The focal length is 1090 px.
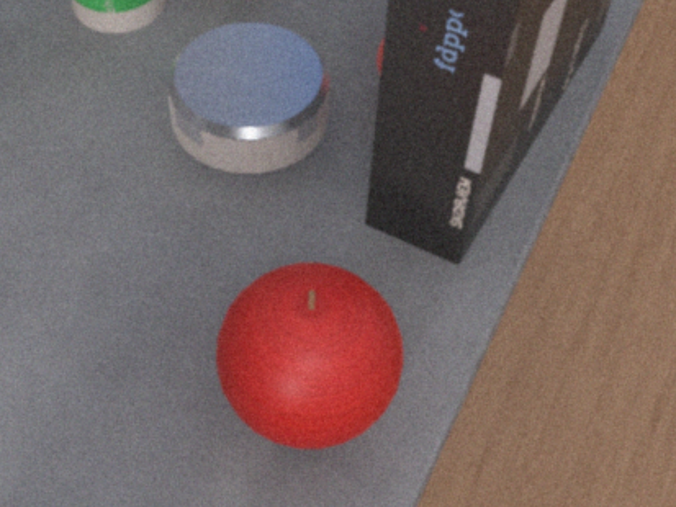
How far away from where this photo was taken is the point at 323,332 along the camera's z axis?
43.2cm

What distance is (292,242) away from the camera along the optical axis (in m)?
0.55

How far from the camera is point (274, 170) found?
1.876 ft

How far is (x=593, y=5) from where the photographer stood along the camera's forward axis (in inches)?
22.81

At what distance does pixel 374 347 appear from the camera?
43.8 cm

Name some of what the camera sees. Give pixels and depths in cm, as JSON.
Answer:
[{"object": "can", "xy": [249, 98], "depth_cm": 56.0}]

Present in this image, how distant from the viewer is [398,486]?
0.47m

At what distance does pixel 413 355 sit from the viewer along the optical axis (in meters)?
0.51

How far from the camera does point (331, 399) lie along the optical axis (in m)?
0.43
